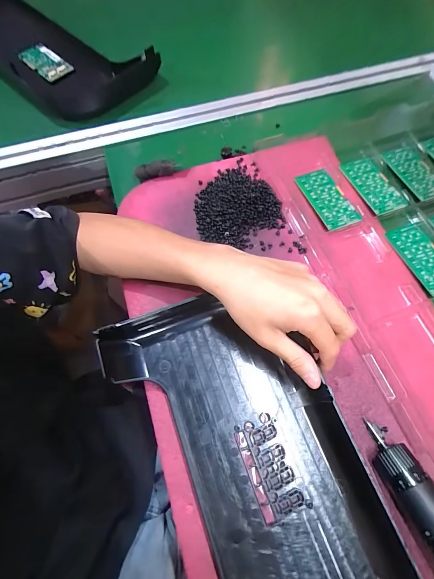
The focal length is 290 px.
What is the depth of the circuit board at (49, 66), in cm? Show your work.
Endpoints: (27, 48), (64, 77)
True span ≈ 8.2 cm
Apparent span = √((64 - 27)² + (77 - 48)²) = 47 px
Distance from the camera = focal length · true span / apparent span = 290 · 8.2 / 47 = 50.6 cm
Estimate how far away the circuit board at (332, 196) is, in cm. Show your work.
Endpoints: (309, 173), (346, 226)
True span ≈ 8.6 cm
Apparent span = √((346 - 309)² + (226 - 173)²) = 65 px
Distance from the camera = focal length · true span / apparent span = 290 · 8.6 / 65 = 38.4 cm
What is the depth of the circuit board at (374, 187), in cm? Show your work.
Endpoints: (352, 161), (394, 211)
True span ≈ 8.9 cm
Apparent span = √((394 - 352)² + (211 - 161)²) = 65 px
Distance from the camera = focal length · true span / apparent span = 290 · 8.9 / 65 = 39.7 cm
